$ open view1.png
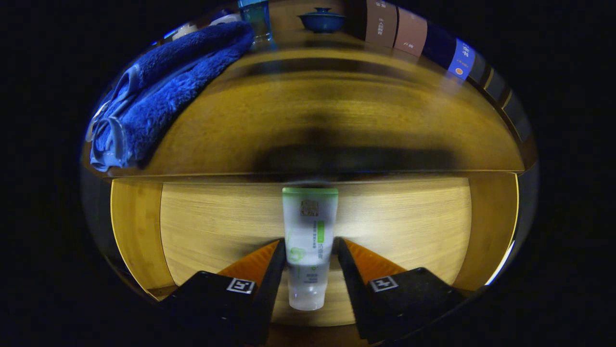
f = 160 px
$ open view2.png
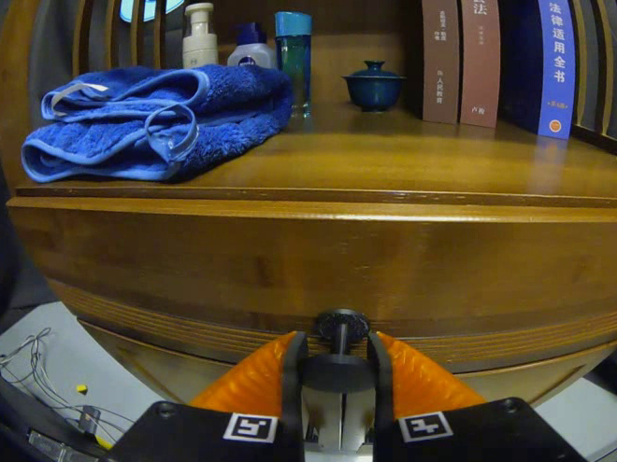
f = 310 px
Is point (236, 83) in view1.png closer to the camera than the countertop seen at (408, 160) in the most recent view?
yep
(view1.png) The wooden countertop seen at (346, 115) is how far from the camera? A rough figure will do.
5 cm
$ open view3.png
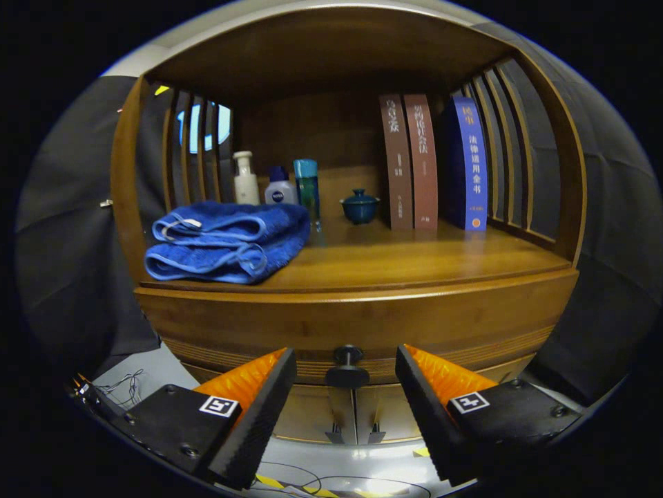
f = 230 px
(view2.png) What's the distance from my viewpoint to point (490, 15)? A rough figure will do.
18 cm
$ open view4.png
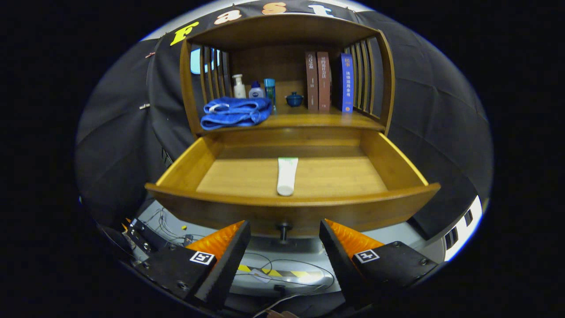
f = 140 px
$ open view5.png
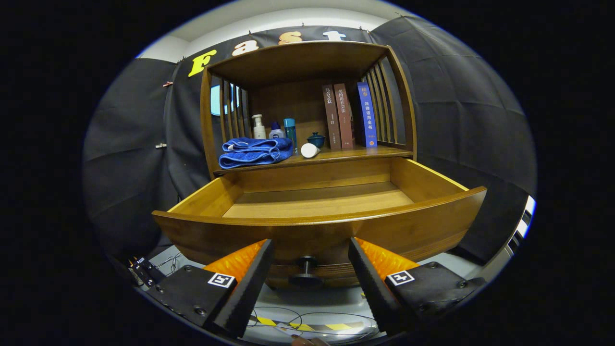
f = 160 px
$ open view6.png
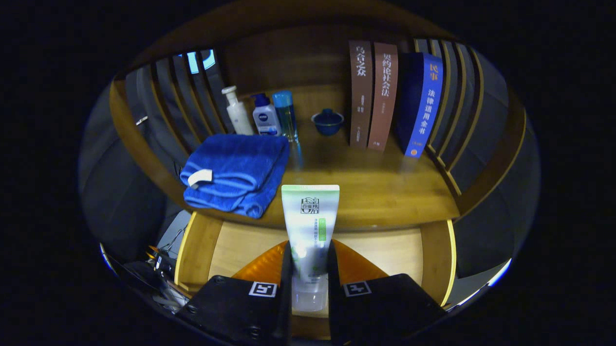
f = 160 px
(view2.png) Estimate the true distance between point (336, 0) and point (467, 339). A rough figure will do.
49 cm
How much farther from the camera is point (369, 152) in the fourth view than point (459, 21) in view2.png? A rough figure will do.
19 cm
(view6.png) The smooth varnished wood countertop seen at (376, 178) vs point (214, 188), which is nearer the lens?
point (214, 188)
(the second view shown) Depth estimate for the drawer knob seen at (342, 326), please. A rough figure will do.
13 cm
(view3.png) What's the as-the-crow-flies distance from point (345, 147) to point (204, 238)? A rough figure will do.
39 cm
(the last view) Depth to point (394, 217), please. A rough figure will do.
20 cm
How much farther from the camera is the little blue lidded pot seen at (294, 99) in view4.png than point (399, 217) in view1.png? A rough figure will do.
34 cm
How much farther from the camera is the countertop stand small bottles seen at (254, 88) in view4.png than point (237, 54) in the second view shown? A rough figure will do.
18 cm
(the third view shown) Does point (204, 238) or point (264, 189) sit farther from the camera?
point (264, 189)
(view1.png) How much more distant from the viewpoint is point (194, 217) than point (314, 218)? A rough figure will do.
4 cm
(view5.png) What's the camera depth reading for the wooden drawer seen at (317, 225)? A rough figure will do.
13 cm
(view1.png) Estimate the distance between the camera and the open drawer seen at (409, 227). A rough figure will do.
15 cm
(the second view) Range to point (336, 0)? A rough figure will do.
32 cm
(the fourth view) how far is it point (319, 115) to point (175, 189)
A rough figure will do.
41 cm
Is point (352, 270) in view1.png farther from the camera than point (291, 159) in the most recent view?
nope
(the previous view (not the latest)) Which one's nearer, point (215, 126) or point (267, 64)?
point (267, 64)
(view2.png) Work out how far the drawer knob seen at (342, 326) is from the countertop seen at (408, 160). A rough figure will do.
10 cm
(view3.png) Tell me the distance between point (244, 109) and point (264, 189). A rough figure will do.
26 cm
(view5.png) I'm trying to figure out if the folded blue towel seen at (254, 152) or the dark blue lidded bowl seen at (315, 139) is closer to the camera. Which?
the folded blue towel
